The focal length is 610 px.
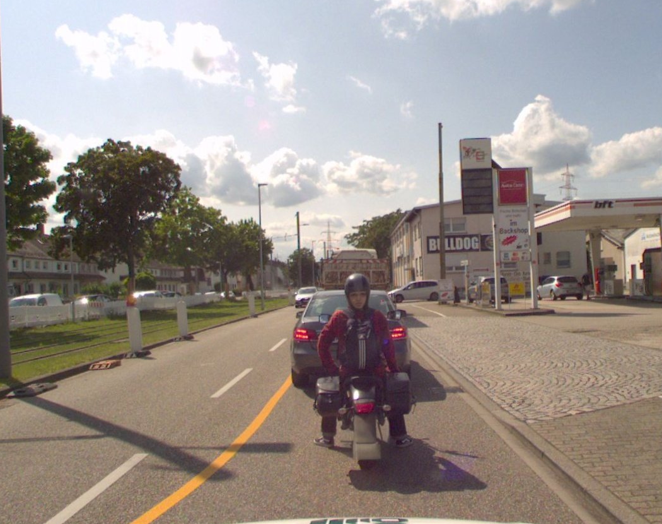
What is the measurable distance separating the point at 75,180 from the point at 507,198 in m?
29.9

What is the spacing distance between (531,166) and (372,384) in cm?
2265

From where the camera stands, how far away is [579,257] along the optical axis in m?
59.3

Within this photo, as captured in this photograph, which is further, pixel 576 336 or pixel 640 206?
pixel 640 206

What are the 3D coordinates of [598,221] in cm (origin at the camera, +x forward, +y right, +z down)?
(3297, 1458, -212)

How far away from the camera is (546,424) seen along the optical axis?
20.0 ft

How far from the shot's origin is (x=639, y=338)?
1353 centimetres

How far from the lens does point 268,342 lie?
1678cm

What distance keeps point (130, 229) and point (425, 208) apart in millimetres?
22932

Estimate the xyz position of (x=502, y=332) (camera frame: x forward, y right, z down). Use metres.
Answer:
(16.63, 4.74, 1.92)

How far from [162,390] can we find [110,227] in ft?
105

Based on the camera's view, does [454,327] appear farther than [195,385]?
Yes

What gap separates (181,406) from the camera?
8.02m

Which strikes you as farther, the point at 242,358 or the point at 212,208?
the point at 212,208

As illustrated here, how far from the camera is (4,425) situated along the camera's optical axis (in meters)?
7.59

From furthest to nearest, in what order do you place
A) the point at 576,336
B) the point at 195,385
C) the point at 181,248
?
the point at 181,248 → the point at 576,336 → the point at 195,385

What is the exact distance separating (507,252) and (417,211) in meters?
25.7

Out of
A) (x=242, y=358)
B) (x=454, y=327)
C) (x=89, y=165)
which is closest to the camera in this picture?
(x=242, y=358)

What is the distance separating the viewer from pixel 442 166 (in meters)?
37.5

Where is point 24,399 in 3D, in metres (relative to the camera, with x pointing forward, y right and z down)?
(9.63, -4.77, 2.13)

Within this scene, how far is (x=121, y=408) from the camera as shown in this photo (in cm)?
823

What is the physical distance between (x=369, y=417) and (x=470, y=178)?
22.5 meters

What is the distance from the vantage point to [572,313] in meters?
23.9
